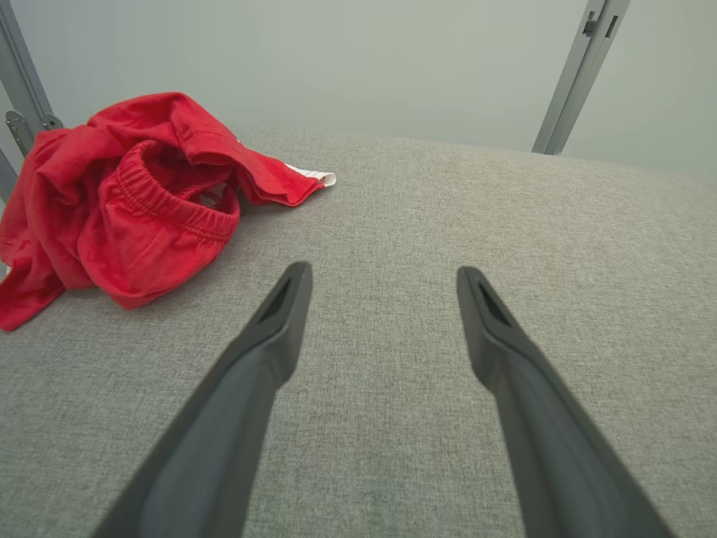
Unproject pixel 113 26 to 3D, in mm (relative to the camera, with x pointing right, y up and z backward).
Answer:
(-357, 352, -510)

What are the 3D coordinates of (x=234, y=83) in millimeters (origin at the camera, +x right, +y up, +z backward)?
(-198, 297, -573)

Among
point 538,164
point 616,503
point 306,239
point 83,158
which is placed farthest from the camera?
point 538,164

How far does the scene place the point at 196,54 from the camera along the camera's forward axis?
0.541 meters

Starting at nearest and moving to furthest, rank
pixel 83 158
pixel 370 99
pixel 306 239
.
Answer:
1. pixel 83 158
2. pixel 306 239
3. pixel 370 99

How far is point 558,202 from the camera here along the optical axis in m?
0.318

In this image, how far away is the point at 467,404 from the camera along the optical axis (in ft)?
0.600

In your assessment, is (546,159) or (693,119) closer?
(546,159)

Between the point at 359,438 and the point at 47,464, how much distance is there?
135 mm

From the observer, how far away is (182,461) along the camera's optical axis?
0.196ft

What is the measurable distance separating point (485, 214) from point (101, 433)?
0.931 ft

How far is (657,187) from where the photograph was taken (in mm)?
362

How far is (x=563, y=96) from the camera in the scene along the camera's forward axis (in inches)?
23.82

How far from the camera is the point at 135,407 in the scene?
0.568ft

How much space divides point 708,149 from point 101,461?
0.988m

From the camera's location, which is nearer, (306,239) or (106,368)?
(106,368)

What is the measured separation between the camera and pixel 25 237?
0.200 metres

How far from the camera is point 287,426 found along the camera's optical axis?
0.172m

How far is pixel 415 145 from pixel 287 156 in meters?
0.144

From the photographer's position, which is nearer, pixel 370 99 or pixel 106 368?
pixel 106 368

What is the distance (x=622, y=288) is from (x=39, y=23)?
78.8 centimetres

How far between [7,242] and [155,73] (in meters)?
0.473

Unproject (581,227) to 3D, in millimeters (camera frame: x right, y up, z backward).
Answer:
(185, 34, -291)
